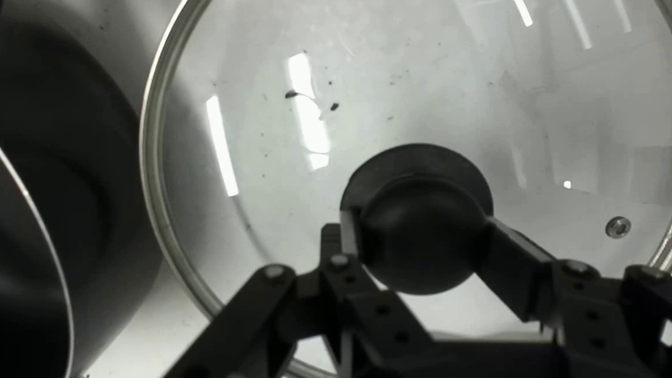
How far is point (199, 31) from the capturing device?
9.19 inches

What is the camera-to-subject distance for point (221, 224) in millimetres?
276

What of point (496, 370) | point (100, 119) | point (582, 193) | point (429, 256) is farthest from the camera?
point (582, 193)

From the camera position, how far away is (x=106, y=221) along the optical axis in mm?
198

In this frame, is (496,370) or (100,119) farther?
(100,119)

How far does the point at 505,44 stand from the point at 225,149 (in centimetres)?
16.5

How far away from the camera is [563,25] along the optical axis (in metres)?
0.206

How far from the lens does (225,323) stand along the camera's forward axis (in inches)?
3.86

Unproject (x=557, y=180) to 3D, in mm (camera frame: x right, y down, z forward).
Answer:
(123, -5, 234)

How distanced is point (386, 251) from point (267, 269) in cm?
4.8

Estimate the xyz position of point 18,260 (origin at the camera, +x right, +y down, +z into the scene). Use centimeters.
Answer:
(-23.9, 5.4, 32.1)

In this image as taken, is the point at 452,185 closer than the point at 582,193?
Yes

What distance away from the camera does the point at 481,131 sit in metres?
0.230

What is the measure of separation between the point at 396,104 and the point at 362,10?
0.051m

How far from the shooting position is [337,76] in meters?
0.231

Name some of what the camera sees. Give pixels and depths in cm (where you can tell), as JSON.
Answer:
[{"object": "glass lid", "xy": [372, 98]}, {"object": "pot", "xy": [106, 214], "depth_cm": 19.9}, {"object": "knob", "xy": [423, 259], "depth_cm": 14.8}]

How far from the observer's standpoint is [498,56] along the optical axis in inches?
8.48

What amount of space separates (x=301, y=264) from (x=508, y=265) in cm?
16.0
